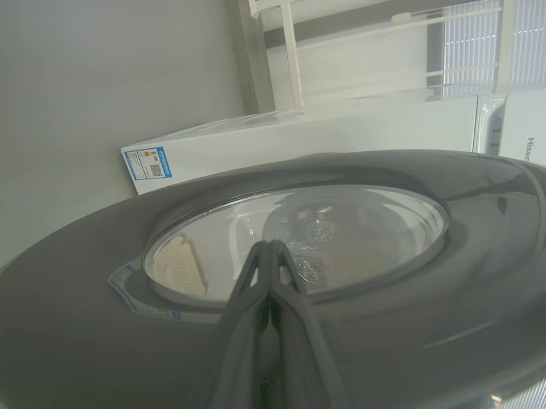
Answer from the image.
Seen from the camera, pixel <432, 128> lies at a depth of 42 cm.
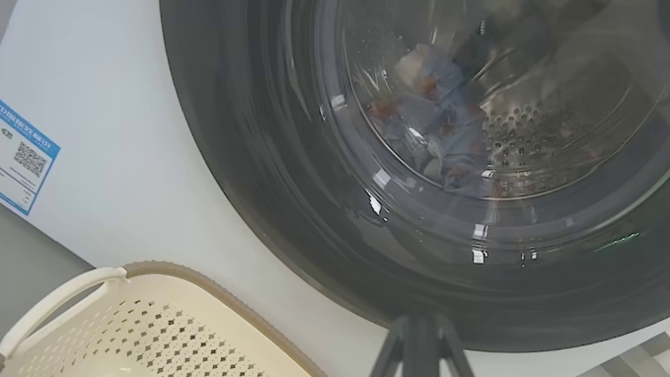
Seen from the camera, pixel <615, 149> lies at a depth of 36 cm.
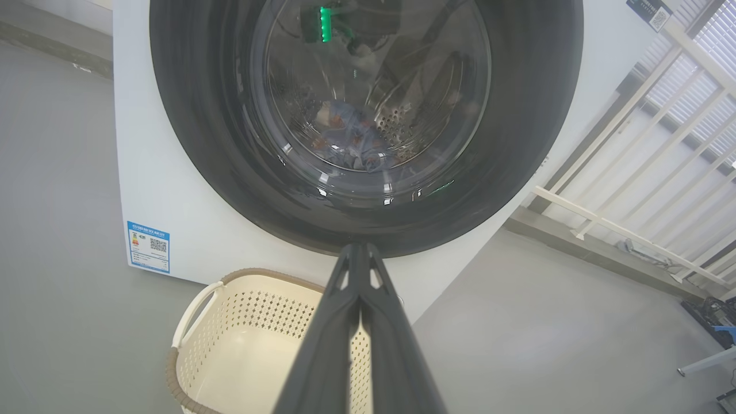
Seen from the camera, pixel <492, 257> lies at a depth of 113 cm.
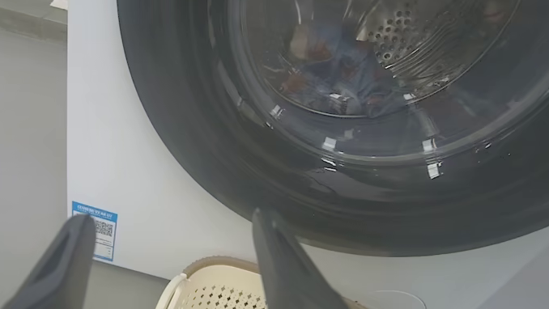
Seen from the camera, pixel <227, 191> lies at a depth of 44 cm.
